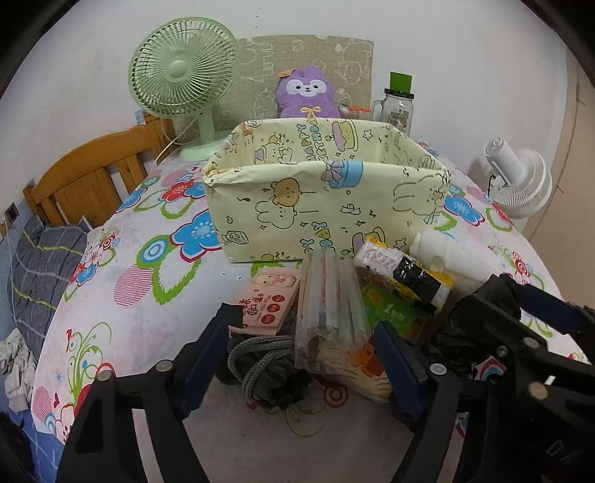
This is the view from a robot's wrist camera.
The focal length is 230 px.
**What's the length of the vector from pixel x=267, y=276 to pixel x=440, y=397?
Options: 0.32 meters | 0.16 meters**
0.16 meters

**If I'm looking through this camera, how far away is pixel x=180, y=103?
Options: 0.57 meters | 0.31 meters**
0.31 meters

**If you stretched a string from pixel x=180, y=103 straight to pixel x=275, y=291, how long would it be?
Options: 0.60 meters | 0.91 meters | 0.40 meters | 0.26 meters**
0.40 meters

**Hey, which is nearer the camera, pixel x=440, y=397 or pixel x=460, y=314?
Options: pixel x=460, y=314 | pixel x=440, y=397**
pixel x=440, y=397

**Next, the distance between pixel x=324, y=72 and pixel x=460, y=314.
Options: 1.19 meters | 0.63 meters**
0.63 meters

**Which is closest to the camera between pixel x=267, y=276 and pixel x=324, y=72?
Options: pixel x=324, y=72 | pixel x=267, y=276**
pixel x=267, y=276

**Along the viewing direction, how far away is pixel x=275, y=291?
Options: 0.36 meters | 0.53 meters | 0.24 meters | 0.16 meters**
0.16 meters

